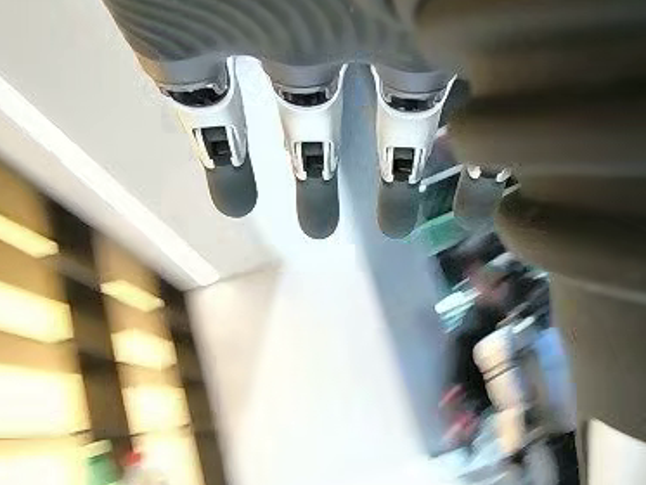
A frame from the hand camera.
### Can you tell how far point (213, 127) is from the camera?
roughly 0.147 meters

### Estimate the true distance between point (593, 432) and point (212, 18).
roughly 0.084 meters

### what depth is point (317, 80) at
roughly 0.139 meters

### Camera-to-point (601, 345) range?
roughly 0.072 meters

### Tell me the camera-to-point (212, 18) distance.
roughly 0.088 meters

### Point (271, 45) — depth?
roughly 0.091 meters

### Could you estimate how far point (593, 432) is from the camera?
roughly 0.077 meters

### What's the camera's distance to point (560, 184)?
roughly 0.067 meters

